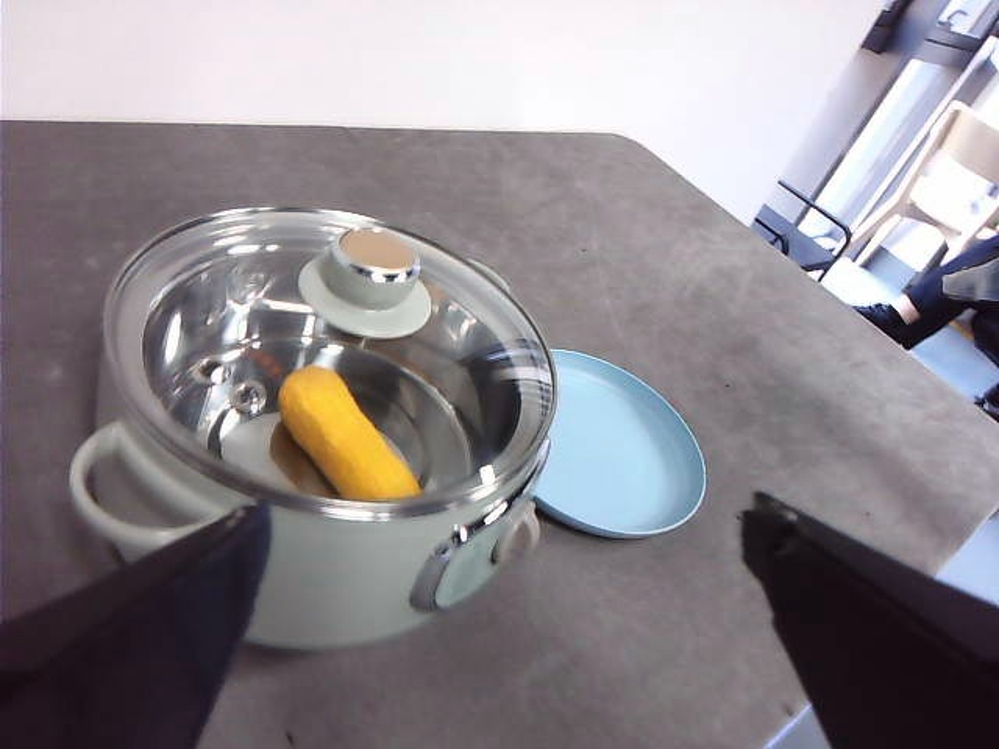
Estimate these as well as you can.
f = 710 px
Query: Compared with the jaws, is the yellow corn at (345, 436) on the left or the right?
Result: Left
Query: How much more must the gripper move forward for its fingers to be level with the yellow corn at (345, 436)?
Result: 0.258 m
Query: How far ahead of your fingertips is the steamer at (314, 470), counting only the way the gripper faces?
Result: 0.266 m
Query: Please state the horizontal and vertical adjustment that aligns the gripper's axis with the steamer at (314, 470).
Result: 0.119 m left; 0.132 m down
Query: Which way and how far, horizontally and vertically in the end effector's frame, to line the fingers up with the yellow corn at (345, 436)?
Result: 0.096 m left; 0.105 m down
